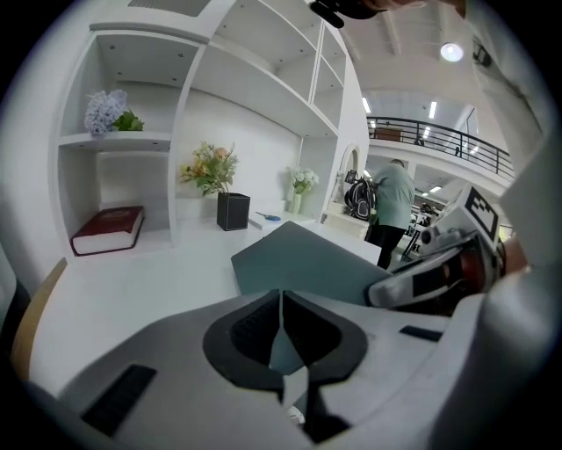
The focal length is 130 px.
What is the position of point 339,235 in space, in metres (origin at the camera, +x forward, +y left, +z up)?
(0.626, -0.290, -0.052)

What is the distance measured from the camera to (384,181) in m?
1.064

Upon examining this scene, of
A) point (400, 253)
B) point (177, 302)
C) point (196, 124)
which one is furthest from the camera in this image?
point (400, 253)

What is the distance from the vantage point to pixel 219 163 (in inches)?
16.06

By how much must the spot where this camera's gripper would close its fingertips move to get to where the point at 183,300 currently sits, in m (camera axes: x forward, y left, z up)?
(0.052, 0.157, -0.063)

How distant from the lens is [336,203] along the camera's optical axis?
4.369 ft

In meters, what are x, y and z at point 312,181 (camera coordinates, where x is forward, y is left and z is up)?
(0.687, -0.169, 0.233)

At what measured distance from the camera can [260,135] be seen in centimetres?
57.8

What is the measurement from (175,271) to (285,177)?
0.742 meters

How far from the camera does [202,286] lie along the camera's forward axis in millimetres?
199

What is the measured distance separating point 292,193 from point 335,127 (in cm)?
47.2

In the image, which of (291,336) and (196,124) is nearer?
(291,336)

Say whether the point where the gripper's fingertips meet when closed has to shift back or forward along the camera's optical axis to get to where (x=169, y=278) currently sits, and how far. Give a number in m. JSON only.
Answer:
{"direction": "forward", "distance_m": 0.079}

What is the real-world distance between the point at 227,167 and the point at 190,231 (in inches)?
10.35

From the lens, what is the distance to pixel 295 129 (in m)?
0.662

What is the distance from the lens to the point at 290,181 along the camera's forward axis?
0.839 metres

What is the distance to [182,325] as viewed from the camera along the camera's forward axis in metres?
0.046

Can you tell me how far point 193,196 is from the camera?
0.460 m

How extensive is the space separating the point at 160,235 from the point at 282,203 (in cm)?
66.1

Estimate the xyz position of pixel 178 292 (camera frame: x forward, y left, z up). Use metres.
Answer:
(0.171, 0.166, -0.110)

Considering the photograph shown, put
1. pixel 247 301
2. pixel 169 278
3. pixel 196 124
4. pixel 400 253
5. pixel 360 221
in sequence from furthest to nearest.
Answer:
pixel 400 253, pixel 360 221, pixel 196 124, pixel 169 278, pixel 247 301

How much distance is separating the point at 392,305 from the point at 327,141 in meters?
0.813

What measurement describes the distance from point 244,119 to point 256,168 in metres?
0.236

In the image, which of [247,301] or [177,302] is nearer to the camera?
[247,301]

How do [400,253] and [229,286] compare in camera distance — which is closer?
[229,286]

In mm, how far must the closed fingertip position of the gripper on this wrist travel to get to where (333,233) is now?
579

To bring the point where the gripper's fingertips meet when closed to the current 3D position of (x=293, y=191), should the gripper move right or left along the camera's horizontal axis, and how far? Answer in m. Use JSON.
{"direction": "right", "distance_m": 0.071}
